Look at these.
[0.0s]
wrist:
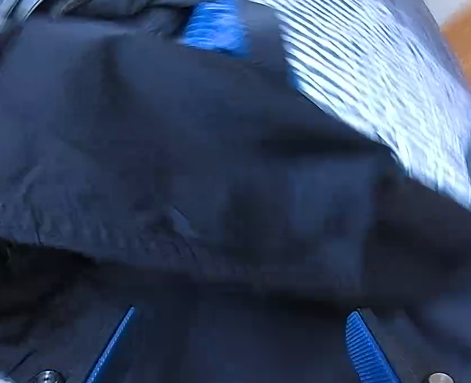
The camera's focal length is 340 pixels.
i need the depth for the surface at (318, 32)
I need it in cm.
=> 38.7 cm
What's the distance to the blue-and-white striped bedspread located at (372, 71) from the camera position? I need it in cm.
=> 42.1 cm
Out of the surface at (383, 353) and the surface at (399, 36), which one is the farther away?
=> the surface at (399, 36)
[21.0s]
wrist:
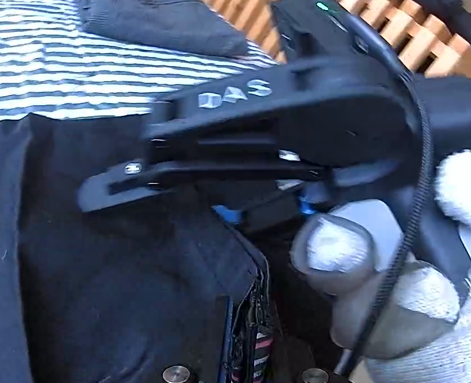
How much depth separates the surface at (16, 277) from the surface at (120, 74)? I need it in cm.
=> 20.6 cm
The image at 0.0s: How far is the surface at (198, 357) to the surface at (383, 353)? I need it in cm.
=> 10.7 cm
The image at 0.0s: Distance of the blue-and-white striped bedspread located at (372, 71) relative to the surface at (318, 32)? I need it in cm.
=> 9.5 cm
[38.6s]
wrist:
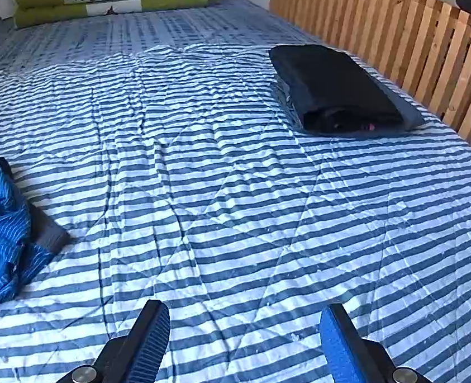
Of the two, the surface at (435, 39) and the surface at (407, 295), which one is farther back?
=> the surface at (435, 39)
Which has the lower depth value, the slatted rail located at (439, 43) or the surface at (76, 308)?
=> the surface at (76, 308)
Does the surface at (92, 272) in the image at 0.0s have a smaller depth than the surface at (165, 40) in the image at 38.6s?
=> yes
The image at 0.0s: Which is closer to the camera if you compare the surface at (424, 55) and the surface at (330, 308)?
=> the surface at (330, 308)
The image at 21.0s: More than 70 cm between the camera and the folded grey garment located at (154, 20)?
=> no
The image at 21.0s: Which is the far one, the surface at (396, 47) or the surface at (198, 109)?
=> the surface at (396, 47)
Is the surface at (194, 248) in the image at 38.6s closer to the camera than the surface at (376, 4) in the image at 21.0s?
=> yes
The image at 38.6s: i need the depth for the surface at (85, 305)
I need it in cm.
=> 28.7 cm
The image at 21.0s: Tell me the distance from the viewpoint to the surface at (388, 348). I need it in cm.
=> 10.4 cm
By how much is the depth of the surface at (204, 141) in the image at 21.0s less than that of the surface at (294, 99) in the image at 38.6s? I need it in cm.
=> 40.1 cm
